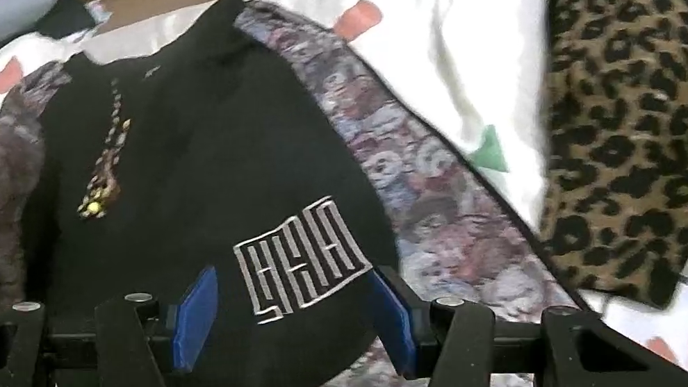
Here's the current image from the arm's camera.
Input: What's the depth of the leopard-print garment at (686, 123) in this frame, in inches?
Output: 10.1 inches
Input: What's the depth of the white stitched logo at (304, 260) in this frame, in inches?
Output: 14.3 inches
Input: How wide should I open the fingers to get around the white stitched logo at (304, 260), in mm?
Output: 83 millimetres
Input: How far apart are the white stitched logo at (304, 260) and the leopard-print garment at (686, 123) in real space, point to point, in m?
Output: 0.277 metres
